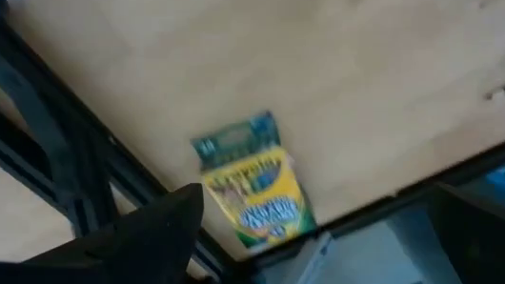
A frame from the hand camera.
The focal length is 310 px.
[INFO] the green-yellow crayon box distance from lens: 25.6 cm.
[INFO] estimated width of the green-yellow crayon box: 7.2 cm.
